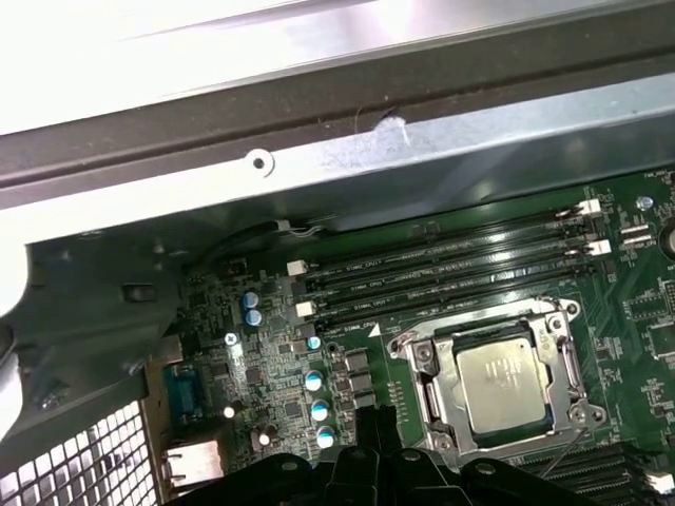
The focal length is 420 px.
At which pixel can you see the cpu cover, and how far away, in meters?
(427, 395), 0.209 meters

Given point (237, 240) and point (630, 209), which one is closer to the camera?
point (237, 240)

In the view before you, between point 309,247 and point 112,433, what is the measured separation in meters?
0.119

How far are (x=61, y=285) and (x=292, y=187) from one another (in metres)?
0.067

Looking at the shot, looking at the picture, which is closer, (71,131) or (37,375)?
(71,131)

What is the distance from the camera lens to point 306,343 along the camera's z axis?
21.4cm

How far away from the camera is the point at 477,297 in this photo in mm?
216

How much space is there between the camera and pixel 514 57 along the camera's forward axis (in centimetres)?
6.9

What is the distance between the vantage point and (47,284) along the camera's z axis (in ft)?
0.306

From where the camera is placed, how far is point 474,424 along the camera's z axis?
0.206 meters

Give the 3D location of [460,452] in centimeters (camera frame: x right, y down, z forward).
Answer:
(6.2, 9.5, 20.5)

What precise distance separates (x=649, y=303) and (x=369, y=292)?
0.147 meters

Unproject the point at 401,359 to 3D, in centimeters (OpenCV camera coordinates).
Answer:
(3.4, 5.1, 21.4)

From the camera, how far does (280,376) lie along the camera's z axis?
21.5 cm

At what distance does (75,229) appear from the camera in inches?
2.74

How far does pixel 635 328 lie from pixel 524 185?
101 millimetres

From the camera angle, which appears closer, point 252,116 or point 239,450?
point 252,116

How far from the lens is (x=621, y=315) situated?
0.711 feet
